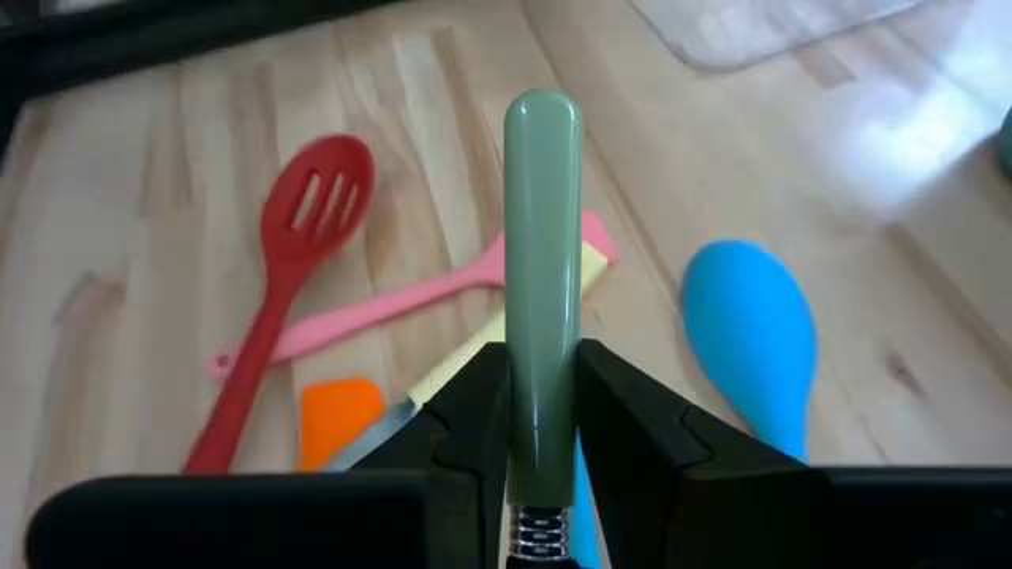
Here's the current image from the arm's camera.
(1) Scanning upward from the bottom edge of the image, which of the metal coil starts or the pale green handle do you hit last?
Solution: the pale green handle
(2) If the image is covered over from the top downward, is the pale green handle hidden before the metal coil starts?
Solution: yes
